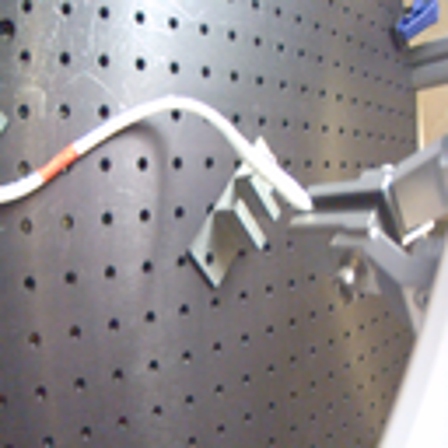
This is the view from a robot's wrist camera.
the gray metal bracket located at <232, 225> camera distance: 24.7 cm
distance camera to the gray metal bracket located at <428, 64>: 41.1 cm
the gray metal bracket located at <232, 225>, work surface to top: 2.9 cm
